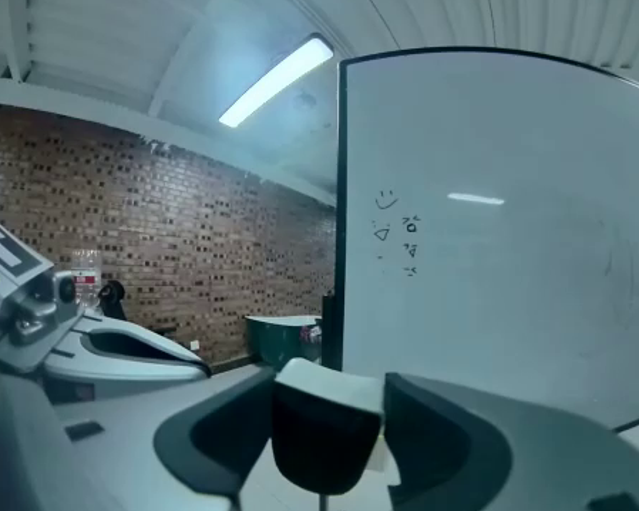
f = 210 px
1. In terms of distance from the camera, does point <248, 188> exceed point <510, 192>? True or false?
true
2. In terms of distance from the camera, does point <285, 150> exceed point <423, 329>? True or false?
true
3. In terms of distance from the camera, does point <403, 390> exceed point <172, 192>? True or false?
false
